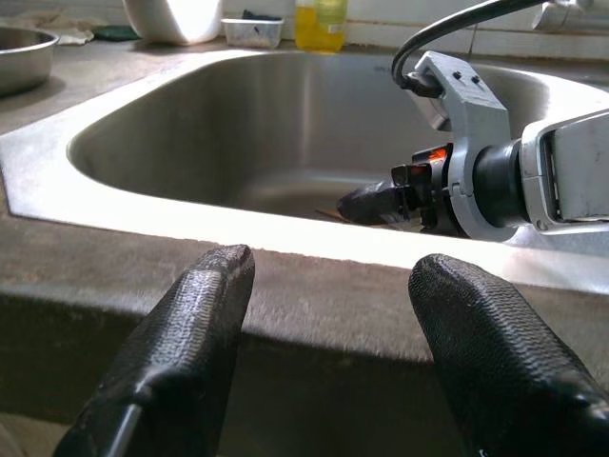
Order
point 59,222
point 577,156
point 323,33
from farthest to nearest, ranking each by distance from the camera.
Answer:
1. point 323,33
2. point 577,156
3. point 59,222

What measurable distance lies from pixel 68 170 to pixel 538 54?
23.64 inches

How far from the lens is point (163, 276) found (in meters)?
0.118

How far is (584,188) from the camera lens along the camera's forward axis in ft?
0.543

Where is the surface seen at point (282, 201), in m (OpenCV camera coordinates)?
(-0.037, -0.038, 0.558)

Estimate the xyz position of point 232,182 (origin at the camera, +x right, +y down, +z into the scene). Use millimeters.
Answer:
(-98, -60, 507)

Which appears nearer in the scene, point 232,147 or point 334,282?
point 334,282

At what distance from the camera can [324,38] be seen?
51.7cm

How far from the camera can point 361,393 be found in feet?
0.340

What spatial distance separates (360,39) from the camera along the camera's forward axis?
1.865ft

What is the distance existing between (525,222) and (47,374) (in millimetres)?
217

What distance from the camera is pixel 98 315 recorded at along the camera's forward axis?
108mm

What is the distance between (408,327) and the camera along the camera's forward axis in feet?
0.340

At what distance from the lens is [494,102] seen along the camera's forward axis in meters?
0.227

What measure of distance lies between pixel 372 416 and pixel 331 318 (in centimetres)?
3.1

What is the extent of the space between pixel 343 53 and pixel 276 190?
211 millimetres

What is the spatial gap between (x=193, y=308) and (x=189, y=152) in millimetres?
359

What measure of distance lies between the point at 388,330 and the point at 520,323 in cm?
4.1

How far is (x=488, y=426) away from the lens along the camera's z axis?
6.6cm

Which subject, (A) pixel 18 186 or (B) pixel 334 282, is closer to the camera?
(B) pixel 334 282

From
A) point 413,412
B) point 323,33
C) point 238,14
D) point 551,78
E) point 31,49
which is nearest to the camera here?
point 413,412

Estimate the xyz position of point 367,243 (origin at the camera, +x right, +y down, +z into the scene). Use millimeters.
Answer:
(21, 5, 138)

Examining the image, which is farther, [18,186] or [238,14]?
[238,14]
